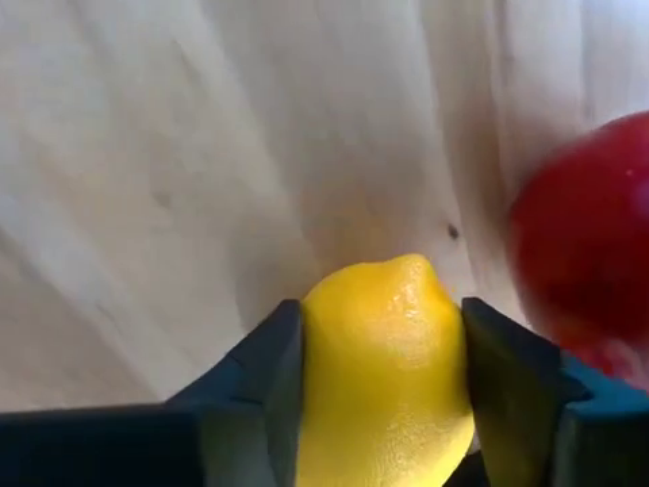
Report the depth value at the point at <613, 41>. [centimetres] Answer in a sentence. In this image, the depth of the point at <613, 41> is roughly 12 cm.
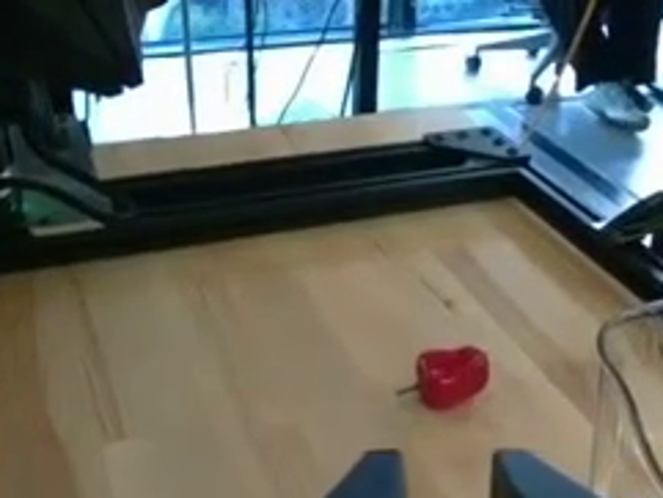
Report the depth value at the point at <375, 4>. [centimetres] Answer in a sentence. In this image, the depth of the point at <375, 4> is roughly 261 cm.
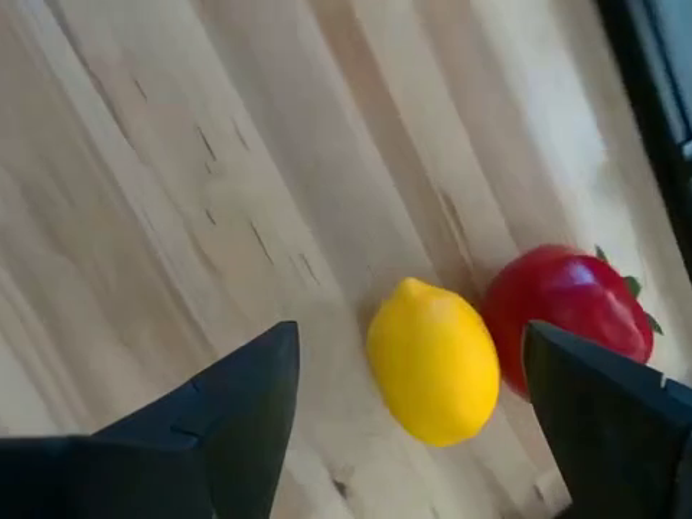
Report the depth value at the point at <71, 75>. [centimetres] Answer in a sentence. In this image, the depth of the point at <71, 75> is roughly 18 cm.
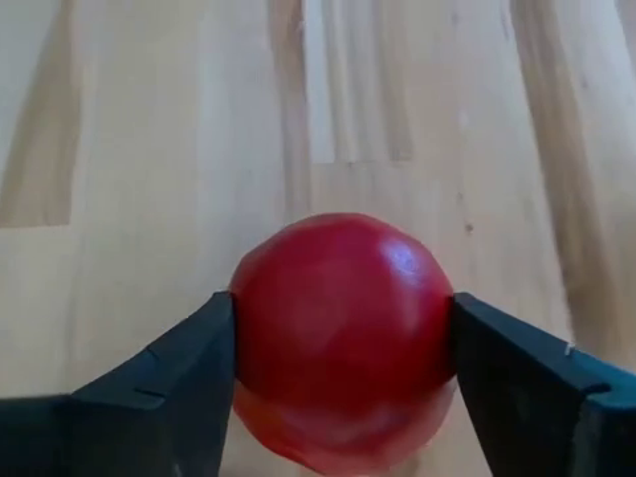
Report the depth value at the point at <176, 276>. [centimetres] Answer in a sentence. In this image, the depth of the point at <176, 276> is roughly 15 cm.
